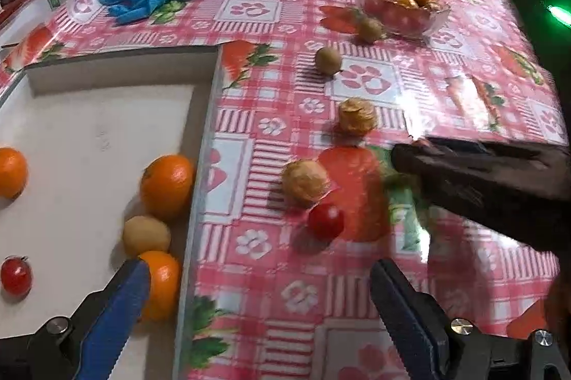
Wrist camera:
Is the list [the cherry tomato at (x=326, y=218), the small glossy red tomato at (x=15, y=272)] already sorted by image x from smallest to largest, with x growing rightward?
no
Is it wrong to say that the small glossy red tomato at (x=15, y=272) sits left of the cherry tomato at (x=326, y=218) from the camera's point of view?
no
